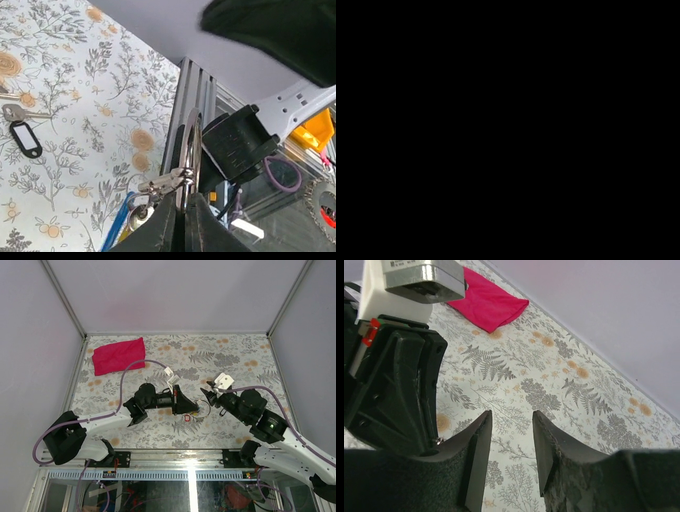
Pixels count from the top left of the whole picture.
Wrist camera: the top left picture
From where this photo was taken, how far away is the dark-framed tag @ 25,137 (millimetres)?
353
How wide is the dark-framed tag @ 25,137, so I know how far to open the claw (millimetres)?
23
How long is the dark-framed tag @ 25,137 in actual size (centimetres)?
4.9
